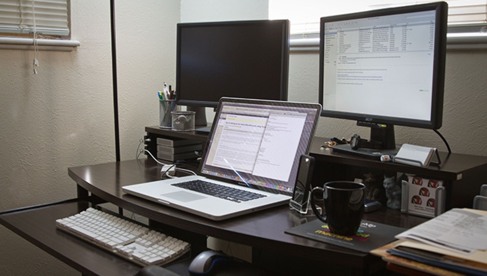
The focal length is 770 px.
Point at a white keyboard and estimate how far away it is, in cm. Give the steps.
Position in the image: (124, 237)
Edge pixels: (57, 219), (182, 254)
Size in pixels = sqrt((182 - 57)**2 + (254 - 219)**2) = 130 px
Actual size ~ 35.4 cm
Depth = focal length * actual size / size in pixels = 770 * 35.4 / 130 = 209.7 cm
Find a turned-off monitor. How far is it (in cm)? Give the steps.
Position in the image: (231, 61)
Edge pixels: (177, 69), (288, 54)
Size in pixels = sqrt((288 - 177)**2 + (69 - 54)**2) = 112 px
Actual size ~ 39.1 cm
Depth = focal length * actual size / size in pixels = 770 * 39.1 / 112 = 268.8 cm
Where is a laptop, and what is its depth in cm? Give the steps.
Position in the image: (241, 160)
Edge pixels: (168, 206), (320, 109)
Size in pixels = sqrt((320 - 168)**2 + (206 - 109)**2) = 180 px
Actual size ~ 52.7 cm
Depth = focal length * actual size / size in pixels = 770 * 52.7 / 180 = 225.4 cm
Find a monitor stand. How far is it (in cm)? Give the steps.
Position in the image: (364, 151)
Edge pixels: (331, 148), (396, 153)
Size in pixels = sqrt((396 - 331)**2 + (153 - 148)**2) = 65 px
Actual size ~ 18.6 cm
Depth = focal length * actual size / size in pixels = 770 * 18.6 / 65 = 220.3 cm
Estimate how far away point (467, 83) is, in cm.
234.3
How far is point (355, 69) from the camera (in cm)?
225.7
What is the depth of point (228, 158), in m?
2.336
